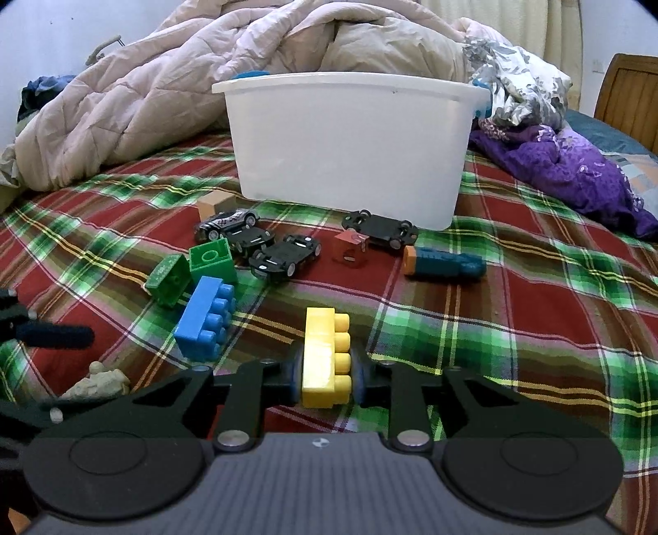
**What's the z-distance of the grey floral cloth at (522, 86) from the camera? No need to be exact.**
42 cm

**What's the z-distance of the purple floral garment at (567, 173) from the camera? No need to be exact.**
36 cm

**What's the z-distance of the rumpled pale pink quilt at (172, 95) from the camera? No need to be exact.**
53 cm

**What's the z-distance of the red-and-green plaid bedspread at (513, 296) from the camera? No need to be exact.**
20 cm

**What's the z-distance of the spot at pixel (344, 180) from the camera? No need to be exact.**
29 cm

